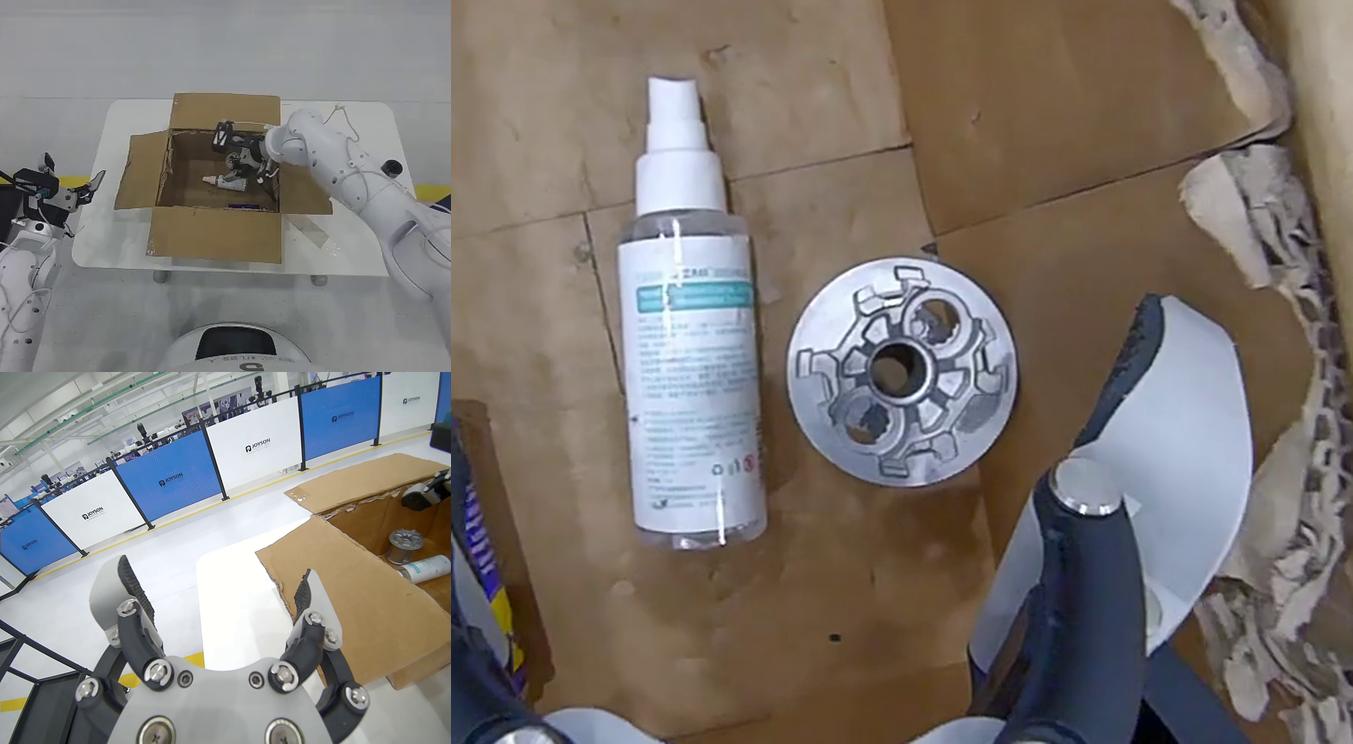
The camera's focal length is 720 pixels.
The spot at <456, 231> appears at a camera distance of 21 centimetres.
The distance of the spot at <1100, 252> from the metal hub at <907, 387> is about 7 centimetres.
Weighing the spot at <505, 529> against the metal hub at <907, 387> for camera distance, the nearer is the metal hub at <907, 387>.
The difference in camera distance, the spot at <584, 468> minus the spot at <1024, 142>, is 7 centimetres.
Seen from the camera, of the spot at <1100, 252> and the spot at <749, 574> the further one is the spot at <749, 574>.
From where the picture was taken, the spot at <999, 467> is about 22 centimetres away.
